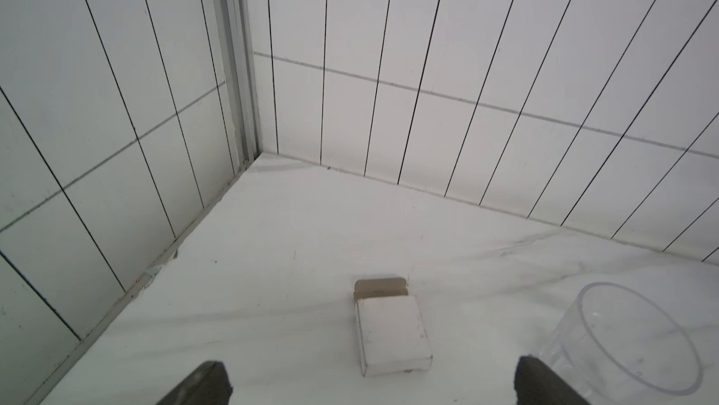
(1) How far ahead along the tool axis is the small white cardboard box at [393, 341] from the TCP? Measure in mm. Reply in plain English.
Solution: Ignoring sideways offset, the small white cardboard box at [393, 341] is ahead of the fingertips along the approach axis by 125mm.
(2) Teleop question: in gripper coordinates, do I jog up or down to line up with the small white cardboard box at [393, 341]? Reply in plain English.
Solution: For pointing at the small white cardboard box at [393, 341], the required vertical shift in the gripper frame is down.
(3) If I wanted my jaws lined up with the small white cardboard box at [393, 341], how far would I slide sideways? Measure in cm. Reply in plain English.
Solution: The horizontal offset in the image from the tool tip to the small white cardboard box at [393, 341] is 3.1cm right.
